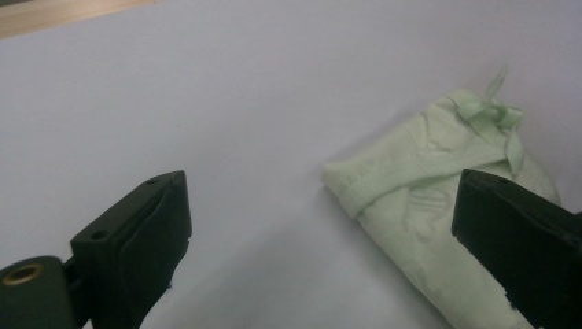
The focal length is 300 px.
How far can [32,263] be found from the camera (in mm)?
60

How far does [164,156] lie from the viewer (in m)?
0.165

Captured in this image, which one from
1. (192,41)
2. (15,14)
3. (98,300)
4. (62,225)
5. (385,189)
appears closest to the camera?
(98,300)

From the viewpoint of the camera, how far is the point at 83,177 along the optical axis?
0.504 ft

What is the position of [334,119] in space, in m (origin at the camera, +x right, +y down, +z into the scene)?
(0.027, -0.029, 0.190)

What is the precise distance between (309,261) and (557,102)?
0.222 m

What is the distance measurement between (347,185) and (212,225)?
0.223 ft

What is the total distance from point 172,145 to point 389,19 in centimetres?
22.4

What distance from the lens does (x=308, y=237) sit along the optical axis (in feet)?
0.469

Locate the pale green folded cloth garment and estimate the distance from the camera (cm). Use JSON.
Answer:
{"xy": [439, 206], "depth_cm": 11.9}

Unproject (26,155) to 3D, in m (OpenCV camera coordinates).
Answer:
(-0.143, -0.005, 0.159)

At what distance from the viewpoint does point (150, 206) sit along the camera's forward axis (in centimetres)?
7.4

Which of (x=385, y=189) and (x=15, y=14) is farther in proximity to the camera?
(x=15, y=14)

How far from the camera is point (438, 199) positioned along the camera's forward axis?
0.399 ft

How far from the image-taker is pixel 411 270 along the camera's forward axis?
0.115 metres

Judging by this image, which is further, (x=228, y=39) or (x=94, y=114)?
(x=228, y=39)

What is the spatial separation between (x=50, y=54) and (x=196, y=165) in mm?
152

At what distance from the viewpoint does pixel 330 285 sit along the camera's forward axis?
130 mm
